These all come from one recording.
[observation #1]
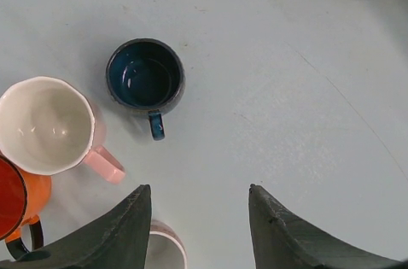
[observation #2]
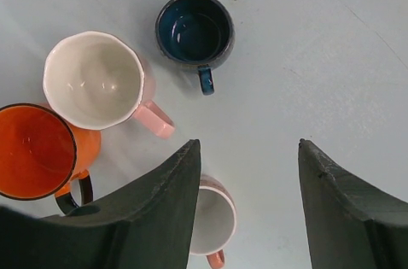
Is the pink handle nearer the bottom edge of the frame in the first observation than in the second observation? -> Yes
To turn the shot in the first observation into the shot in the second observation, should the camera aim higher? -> No
